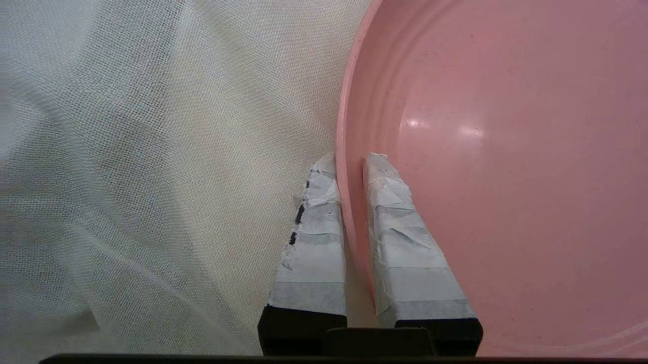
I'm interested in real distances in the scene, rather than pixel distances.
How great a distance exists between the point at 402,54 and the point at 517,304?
14.3 cm

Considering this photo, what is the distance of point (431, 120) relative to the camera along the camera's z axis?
7.05 inches

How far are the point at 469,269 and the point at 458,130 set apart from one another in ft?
0.25

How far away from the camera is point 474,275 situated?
0.18m

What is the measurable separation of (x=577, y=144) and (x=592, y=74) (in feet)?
0.12

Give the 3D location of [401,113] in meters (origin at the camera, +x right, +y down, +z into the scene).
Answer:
(0.040, -0.038, 0.173)

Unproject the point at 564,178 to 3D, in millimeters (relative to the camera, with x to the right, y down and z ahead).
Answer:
(136, -4, 186)

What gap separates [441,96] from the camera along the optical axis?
17.8 centimetres

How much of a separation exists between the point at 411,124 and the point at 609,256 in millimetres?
131

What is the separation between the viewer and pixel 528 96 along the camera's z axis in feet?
0.60

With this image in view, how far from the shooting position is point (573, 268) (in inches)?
7.11

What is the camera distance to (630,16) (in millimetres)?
165

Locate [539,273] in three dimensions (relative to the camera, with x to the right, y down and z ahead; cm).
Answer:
(11.9, 4.9, 18.1)

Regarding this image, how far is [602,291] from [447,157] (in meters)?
0.11

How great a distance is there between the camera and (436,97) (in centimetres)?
17.8

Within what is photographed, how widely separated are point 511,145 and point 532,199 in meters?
0.03

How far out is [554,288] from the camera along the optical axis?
0.18 meters

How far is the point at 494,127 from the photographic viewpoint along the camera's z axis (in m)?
0.18
